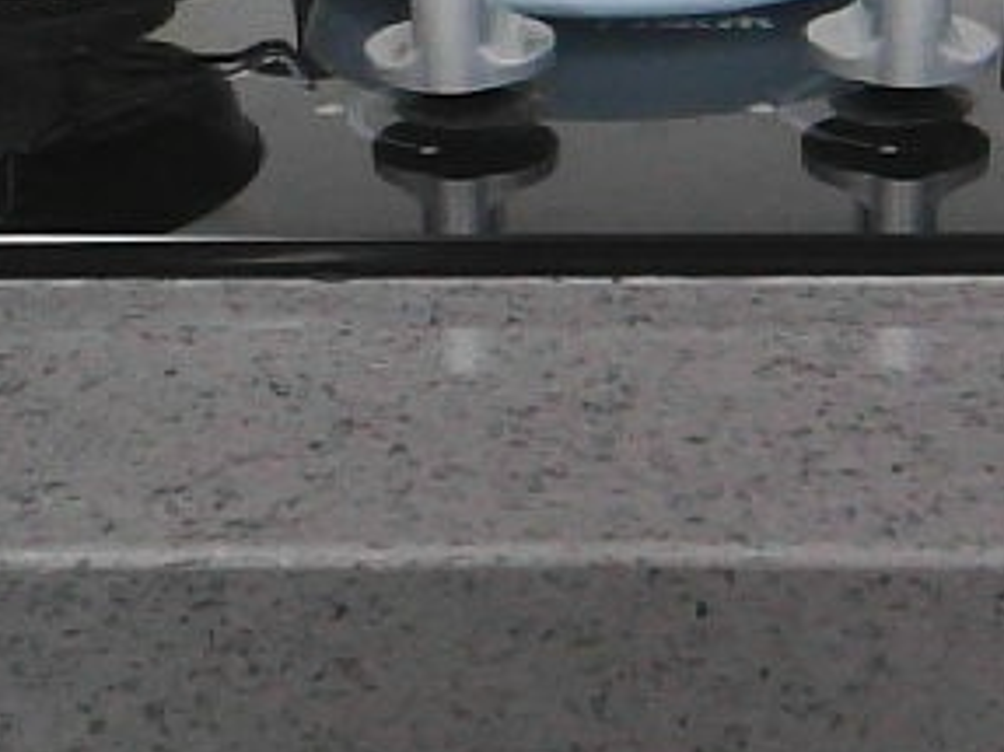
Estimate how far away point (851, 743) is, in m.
0.243
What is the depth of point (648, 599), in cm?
23.4
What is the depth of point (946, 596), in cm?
23.3
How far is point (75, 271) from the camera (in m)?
0.314
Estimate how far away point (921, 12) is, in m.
0.344
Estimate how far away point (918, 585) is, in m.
0.232
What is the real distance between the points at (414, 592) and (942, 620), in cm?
7.2
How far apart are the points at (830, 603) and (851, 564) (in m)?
0.006
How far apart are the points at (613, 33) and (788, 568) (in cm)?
22.1
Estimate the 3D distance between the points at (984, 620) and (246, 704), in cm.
10.3
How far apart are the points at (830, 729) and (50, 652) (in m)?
0.109
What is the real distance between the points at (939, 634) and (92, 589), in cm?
11.6
